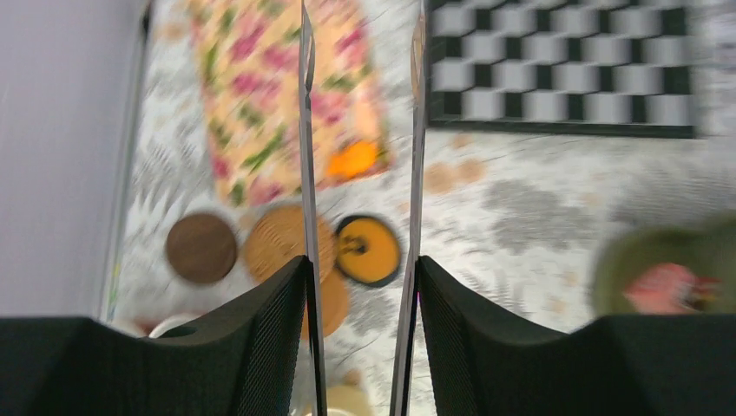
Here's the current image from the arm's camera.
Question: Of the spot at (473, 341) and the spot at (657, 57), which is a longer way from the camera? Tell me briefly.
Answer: The spot at (657, 57), by depth.

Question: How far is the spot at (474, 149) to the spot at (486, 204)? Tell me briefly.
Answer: Roughly 2.7 inches.

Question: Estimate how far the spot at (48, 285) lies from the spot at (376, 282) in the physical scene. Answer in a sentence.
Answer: They're about 14.2 inches apart.

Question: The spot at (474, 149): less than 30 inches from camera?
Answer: Yep

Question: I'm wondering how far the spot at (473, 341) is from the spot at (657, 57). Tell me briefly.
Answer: ~20.7 inches

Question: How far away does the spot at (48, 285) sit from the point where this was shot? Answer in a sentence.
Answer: It's roughly 15.9 inches from the lens.

